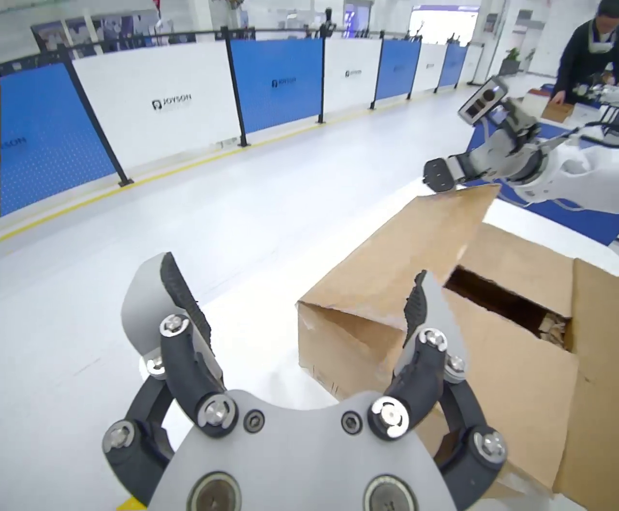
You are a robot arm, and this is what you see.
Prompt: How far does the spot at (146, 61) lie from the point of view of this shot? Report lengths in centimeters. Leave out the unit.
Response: 197.7

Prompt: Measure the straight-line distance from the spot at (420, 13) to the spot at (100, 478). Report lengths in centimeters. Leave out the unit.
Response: 666.8

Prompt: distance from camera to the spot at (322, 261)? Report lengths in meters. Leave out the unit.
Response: 0.513

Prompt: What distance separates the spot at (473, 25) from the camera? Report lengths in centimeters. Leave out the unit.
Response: 420.6

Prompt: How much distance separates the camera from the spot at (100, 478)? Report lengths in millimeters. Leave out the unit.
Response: 694

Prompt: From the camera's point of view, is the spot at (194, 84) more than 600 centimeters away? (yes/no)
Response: No

